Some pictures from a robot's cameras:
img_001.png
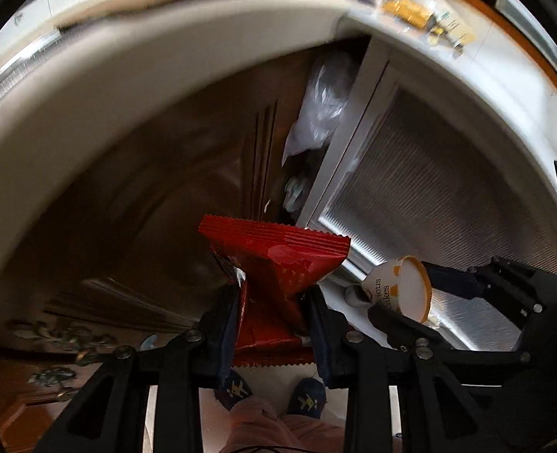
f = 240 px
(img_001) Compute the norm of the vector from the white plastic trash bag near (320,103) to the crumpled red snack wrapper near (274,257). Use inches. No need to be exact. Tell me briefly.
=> They're about 7in apart.
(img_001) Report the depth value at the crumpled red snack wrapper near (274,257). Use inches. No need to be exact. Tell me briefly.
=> 4in, roughly.
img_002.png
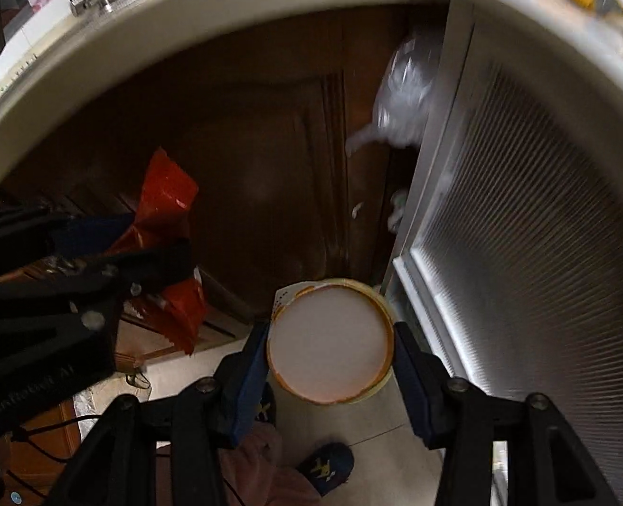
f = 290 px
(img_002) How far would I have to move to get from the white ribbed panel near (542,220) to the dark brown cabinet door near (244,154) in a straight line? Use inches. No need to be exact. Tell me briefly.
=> It's about 9in.
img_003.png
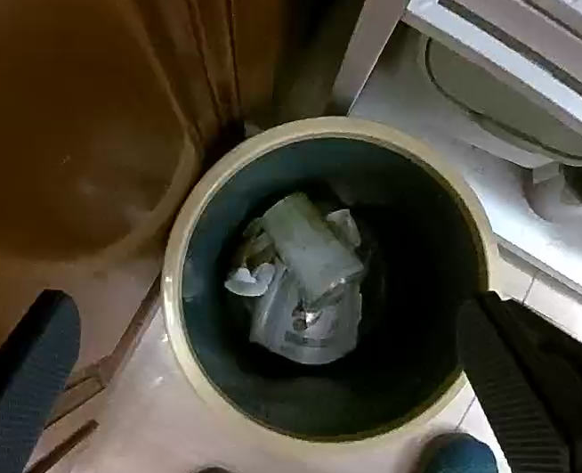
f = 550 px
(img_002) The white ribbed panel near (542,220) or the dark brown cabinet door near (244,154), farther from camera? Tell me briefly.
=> It would be the dark brown cabinet door.
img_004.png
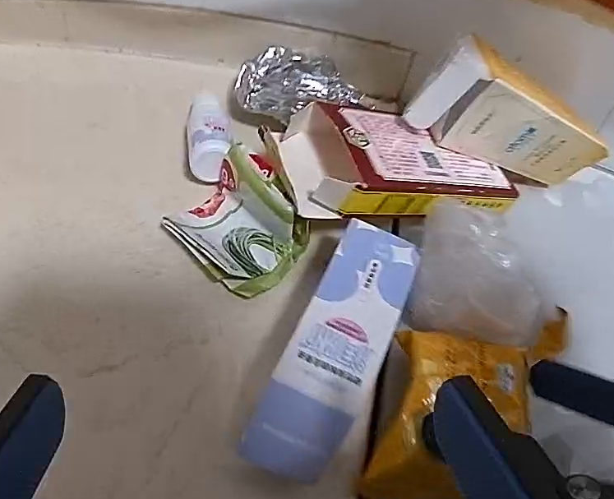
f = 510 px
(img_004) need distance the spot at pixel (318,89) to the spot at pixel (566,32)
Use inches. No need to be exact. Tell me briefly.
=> Approximately 6in.
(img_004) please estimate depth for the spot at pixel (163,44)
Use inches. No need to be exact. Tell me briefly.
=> I'd say 12in.
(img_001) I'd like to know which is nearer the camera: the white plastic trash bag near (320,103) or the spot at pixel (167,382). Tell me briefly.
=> It looks like the spot at pixel (167,382) is nearer.
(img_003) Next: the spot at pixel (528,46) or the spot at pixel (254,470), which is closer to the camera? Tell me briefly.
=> The spot at pixel (528,46) is in front.
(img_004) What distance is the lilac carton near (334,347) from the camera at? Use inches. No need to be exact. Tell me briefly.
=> The depth is 7in.
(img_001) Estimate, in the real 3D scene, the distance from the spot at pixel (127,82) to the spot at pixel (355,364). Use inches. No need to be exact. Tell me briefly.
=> Just about 5in.
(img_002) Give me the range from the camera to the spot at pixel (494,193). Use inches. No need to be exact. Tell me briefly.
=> Roughly 7in from the viewpoint.
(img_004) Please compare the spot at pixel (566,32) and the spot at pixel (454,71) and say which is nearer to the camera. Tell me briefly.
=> The spot at pixel (454,71), it seems.
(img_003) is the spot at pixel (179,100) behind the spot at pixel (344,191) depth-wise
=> no
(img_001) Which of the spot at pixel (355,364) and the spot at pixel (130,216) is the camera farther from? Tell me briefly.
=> The more distant is the spot at pixel (130,216).
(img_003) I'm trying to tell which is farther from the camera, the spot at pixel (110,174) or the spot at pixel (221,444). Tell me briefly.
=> The spot at pixel (221,444), I'd say.
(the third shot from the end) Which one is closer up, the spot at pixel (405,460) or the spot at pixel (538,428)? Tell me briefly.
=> The spot at pixel (538,428) is in front.
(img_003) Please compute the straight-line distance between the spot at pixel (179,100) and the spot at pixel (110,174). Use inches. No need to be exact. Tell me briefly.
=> Estimated: 2in.
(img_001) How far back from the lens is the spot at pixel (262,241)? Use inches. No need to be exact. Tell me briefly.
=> That's 4in.
